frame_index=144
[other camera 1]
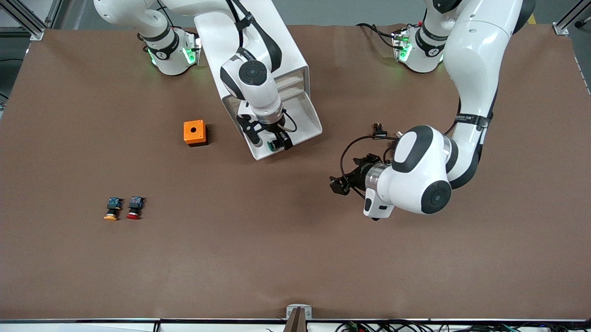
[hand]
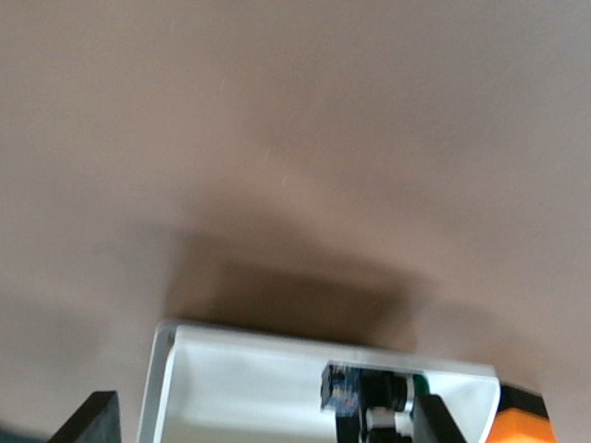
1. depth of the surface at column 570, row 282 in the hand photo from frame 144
440 mm
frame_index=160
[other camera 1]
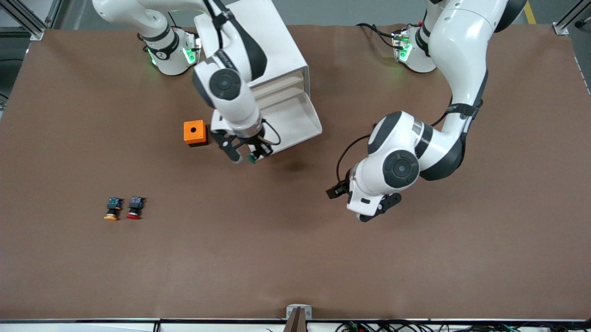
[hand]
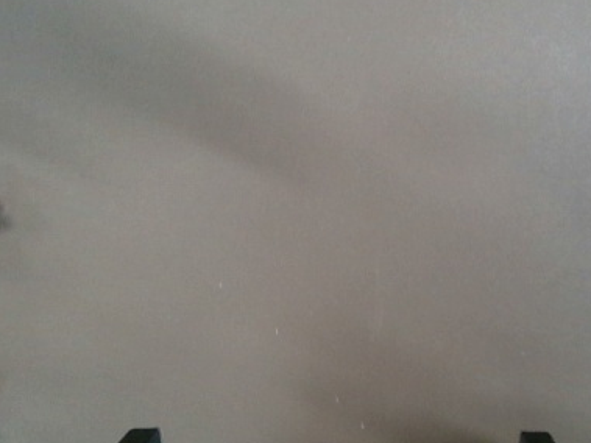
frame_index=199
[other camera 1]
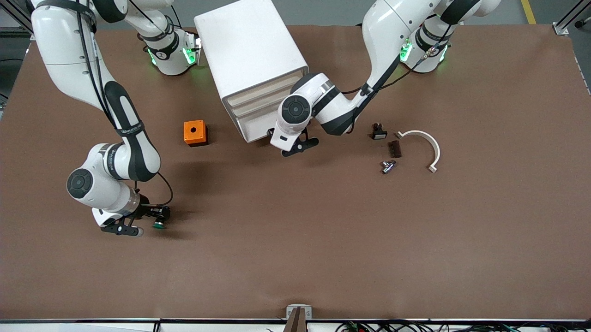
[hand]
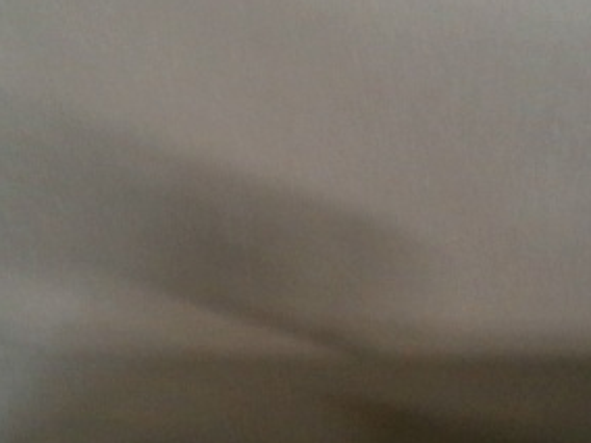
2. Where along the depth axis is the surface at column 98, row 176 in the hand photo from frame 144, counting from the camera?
358 mm
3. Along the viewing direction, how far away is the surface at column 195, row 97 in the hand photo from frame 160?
312 mm
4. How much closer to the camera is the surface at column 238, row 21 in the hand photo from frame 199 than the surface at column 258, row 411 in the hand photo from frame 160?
193 mm
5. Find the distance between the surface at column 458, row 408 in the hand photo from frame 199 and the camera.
234 mm
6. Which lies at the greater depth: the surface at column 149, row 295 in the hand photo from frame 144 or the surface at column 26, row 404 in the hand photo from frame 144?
the surface at column 26, row 404 in the hand photo from frame 144
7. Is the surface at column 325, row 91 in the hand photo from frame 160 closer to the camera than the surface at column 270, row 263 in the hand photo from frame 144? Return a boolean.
true
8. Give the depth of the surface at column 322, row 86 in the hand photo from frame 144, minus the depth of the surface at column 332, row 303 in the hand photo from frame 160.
-47 mm
